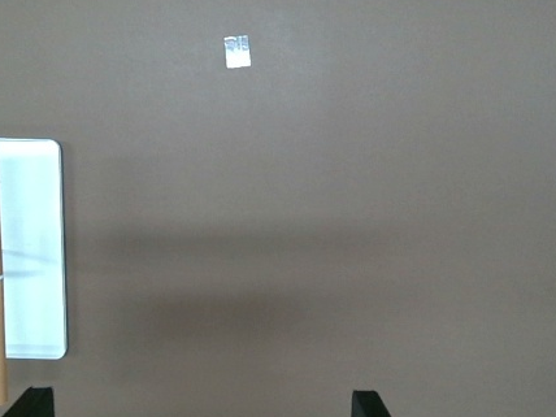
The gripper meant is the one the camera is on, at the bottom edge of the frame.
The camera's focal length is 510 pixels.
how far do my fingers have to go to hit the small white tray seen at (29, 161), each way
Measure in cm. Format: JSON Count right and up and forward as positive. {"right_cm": -20.6, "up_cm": 8.0, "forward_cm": 36.6}
